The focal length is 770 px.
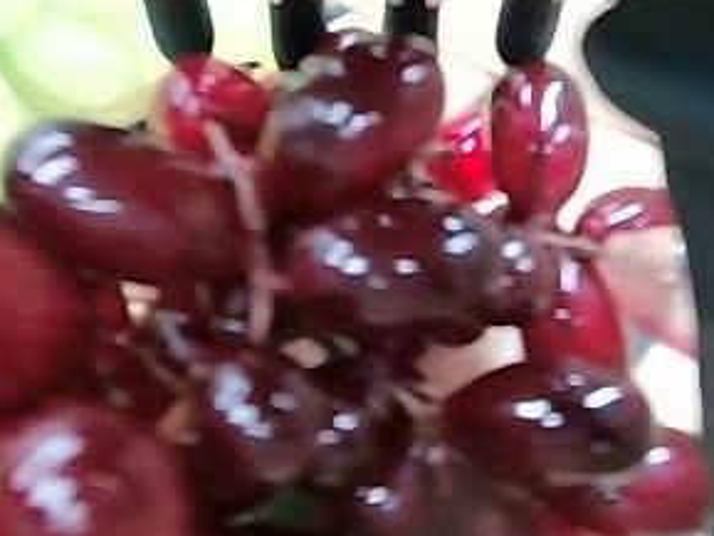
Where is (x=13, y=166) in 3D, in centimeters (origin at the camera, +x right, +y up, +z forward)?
(-4.2, 1.2, 9.8)

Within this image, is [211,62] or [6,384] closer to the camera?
[6,384]

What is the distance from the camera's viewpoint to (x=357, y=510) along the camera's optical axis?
100 millimetres

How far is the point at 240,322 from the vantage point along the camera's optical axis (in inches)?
4.19

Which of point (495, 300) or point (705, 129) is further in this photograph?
point (495, 300)

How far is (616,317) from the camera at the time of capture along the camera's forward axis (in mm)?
132

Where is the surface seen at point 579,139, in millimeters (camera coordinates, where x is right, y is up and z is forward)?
(41, 23, 141)

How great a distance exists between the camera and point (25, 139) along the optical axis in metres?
0.099

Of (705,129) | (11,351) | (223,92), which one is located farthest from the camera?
(223,92)

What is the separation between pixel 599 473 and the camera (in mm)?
105

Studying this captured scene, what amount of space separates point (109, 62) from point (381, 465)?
5.01 inches

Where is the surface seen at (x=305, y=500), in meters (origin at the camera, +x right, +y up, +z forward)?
(-0.007, -0.030, 0.100)

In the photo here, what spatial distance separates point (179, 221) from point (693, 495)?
0.083 m

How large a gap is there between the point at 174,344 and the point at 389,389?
0.101 feet

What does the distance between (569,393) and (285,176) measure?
0.163 feet

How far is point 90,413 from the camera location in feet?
0.267

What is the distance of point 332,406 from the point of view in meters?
0.099

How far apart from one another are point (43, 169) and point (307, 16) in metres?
0.075

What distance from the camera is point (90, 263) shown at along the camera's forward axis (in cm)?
9.6

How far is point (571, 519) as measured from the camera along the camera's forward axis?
113 millimetres

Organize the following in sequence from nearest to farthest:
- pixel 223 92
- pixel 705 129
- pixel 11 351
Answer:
pixel 705 129, pixel 11 351, pixel 223 92

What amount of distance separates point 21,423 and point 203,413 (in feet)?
0.065

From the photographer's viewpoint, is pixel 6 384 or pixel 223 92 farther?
pixel 223 92
